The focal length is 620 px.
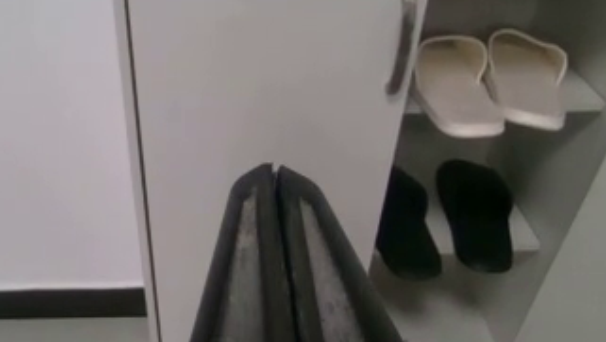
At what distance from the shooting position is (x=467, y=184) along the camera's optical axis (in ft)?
2.787

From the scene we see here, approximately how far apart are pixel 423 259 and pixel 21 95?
545 mm

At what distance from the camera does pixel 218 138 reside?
0.542 metres

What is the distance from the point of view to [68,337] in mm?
980

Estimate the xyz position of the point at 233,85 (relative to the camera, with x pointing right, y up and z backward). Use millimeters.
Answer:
(-59, 70, -515)

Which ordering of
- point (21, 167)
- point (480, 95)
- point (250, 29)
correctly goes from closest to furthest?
point (250, 29)
point (480, 95)
point (21, 167)

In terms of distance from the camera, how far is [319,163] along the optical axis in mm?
580

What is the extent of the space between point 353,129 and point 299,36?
105 mm

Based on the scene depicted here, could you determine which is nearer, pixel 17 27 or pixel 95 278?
pixel 17 27

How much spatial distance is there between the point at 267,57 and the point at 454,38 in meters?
0.247

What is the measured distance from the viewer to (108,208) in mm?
902

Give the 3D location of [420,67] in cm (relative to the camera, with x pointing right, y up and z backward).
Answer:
(11.6, 10.5, -66.0)

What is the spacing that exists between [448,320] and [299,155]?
49.5 cm

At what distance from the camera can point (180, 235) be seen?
1.967ft

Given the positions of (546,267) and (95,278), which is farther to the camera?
(95,278)

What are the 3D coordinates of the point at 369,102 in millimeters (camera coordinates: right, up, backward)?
(55, 58, -552)

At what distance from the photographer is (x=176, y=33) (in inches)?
18.86

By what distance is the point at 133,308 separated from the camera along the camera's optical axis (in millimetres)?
1013

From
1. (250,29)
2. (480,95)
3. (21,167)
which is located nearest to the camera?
(250,29)

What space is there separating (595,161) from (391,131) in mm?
253

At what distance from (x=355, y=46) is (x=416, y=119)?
1.269 feet

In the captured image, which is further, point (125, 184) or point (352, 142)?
point (125, 184)

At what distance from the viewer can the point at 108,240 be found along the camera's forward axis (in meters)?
0.940
